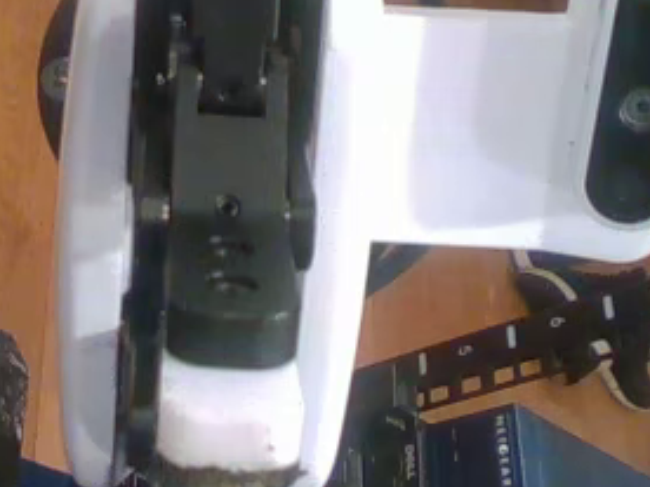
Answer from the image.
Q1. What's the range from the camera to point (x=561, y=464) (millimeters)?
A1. 630 mm

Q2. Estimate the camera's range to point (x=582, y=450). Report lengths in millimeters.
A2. 652 mm

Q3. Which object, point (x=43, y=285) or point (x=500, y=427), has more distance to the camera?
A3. point (x=43, y=285)

